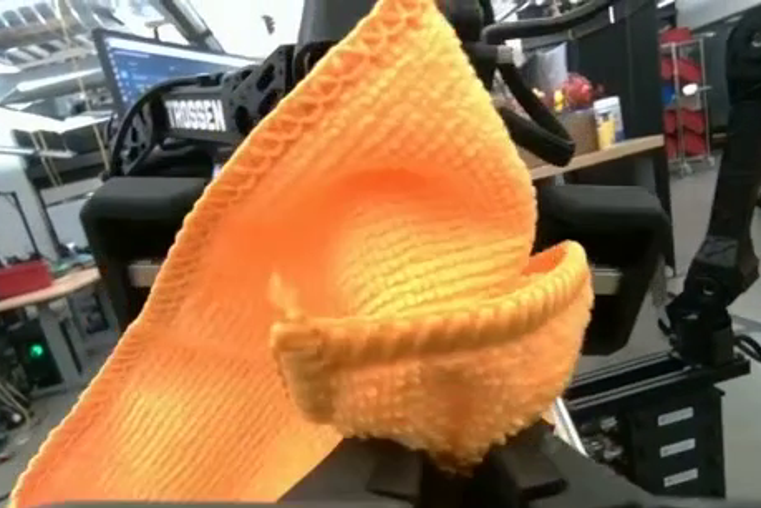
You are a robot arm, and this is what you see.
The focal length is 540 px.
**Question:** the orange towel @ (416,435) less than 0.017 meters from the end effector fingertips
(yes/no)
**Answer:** No

